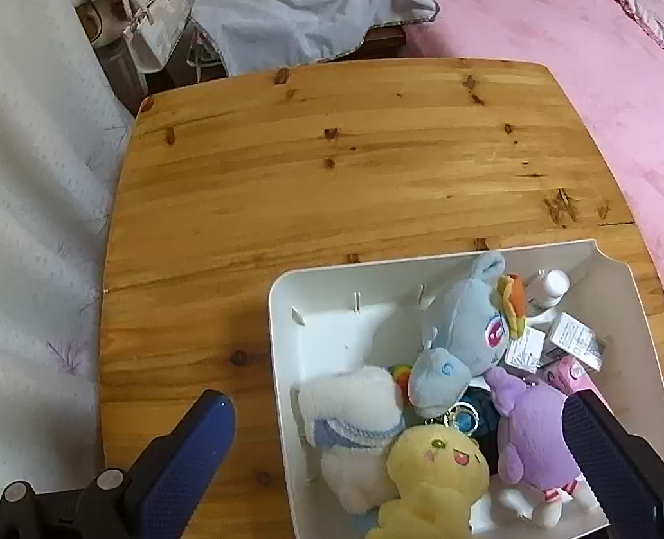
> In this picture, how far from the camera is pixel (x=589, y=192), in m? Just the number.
0.417
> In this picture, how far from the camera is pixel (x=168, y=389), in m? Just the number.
0.350
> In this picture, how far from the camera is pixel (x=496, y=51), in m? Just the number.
0.708
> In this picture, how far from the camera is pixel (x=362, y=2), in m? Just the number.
0.758
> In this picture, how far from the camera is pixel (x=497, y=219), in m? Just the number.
0.405
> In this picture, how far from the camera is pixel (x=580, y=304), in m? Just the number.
0.347
